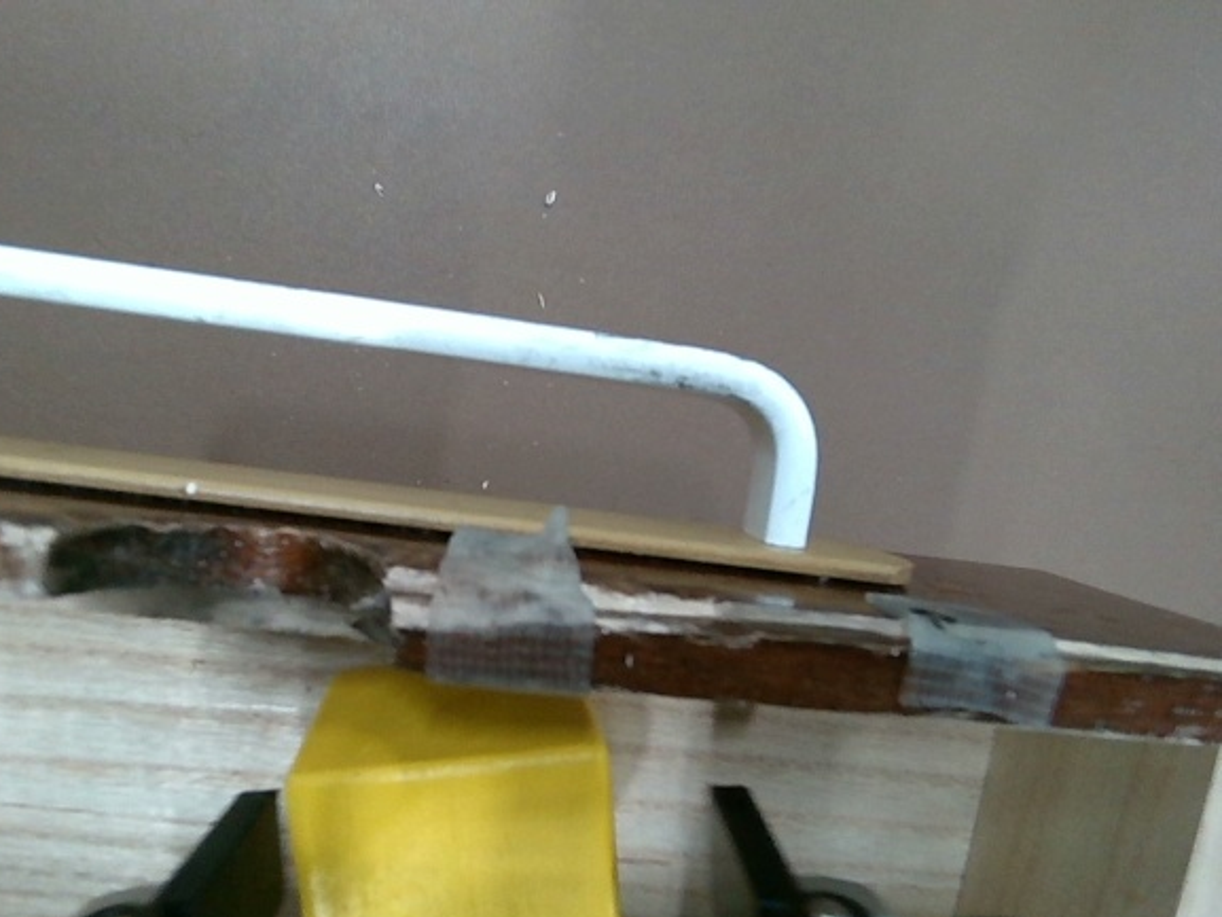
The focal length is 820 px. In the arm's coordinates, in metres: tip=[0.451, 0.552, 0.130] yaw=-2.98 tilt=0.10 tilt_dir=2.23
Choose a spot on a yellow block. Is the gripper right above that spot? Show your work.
Yellow block: pixel (454, 856)
Going straight down, the gripper lands at: (495, 809)
Error right in the image ≈ -0.005 m
Error up in the image ≈ 0.018 m (measured in the arm's xy plane; from this camera angle, the point appears below the landing spot)
Image right, in the arm's axes = (cos(yaw), sin(yaw)) = (cos(-2.98), sin(-2.98)) = (-0.987, -0.161)
Image up, in the arm's axes = (-sin(yaw), cos(yaw)) = (0.161, -0.987)
Move = error right × image right + error up × image up = -0.005 × (-0.987, -0.161) + 0.018 × (0.161, -0.987) = (0.008, -0.017) m
Target = tip + move = (0.451, 0.552) + (0.008, -0.017) = (0.459, 0.535) m
Distance to move = √(0.008² + (-0.017)²) = 0.019 m
Lined up (within 0.02 m)? 0.019 < 0.02, so yes
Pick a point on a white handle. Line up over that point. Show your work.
White handle: pixel (378, 320)
Going straight down, the gripper lands at: (495, 809)
Error right in the image ≈ -0.015 m
Error up in the image ≈ 0.095 m
Image right, in the arm's axes = (cos(yaw), sin(yaw)) = (cos(-2.98), sin(-2.98)) = (-0.987, -0.161)
Image up, in the arm's axes = (-sin(yaw), cos(yaw)) = (0.161, -0.987)
Move = error right × image right + error up × image up = -0.015 × (-0.987, -0.161) + 0.095 × (0.161, -0.987) = (0.030, -0.091) m
Target = tip + move = (0.451, 0.552) + (0.030, -0.091) = (0.481, 0.461) m
Distance to move = √(0.030² + (-0.091)²) = 0.096 m
Already lined up (within 0.02 m)? 0.096 ≥ 0.02, so no
